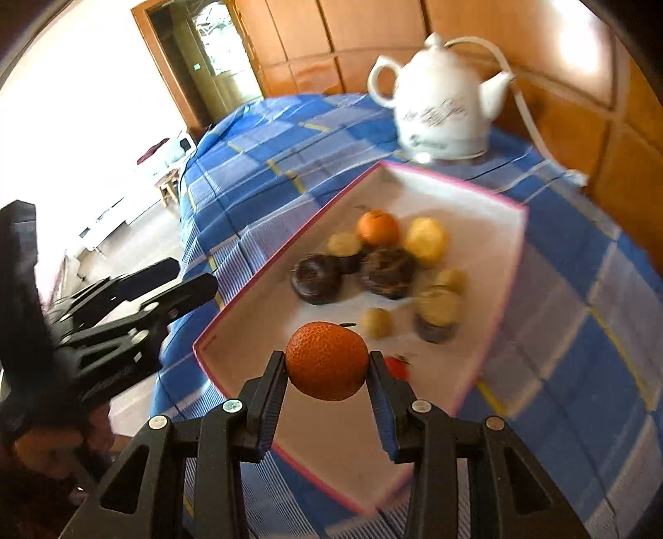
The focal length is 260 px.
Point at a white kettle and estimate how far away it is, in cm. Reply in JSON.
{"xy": [445, 111], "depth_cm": 24.2}
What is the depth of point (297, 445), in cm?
16.0
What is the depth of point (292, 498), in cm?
14.1
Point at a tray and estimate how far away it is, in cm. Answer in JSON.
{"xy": [330, 442], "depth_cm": 15.7}
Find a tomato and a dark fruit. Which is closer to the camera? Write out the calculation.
Tomato: pixel (397, 365), depth ~ 15.5 cm
Dark fruit: pixel (316, 275), depth ~ 21.2 cm
Depths: 15.5 < 21.2
Closer: tomato
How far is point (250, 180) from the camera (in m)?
0.387
